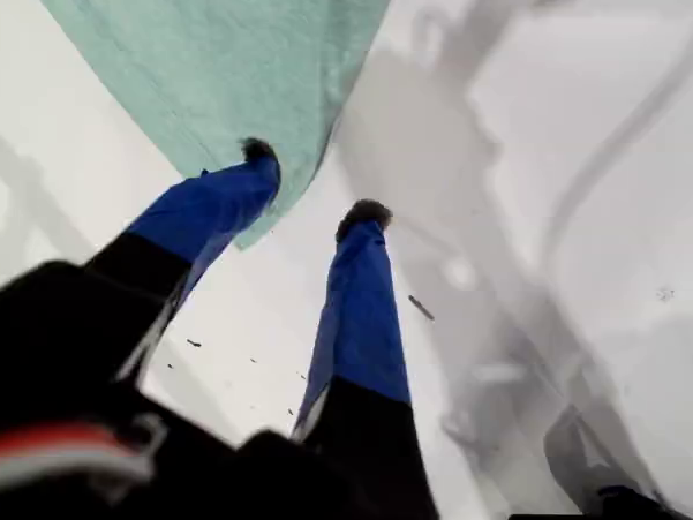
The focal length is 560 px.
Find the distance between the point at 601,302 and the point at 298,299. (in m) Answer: Around 0.153 m.
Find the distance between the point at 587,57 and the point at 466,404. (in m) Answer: Around 0.168 m.
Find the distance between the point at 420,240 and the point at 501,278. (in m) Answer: Around 0.041 m.
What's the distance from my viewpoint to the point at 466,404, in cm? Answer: Looks like 28.5 cm.
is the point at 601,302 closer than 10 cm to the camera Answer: No
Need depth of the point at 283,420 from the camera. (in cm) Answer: Maybe 34.6 cm.
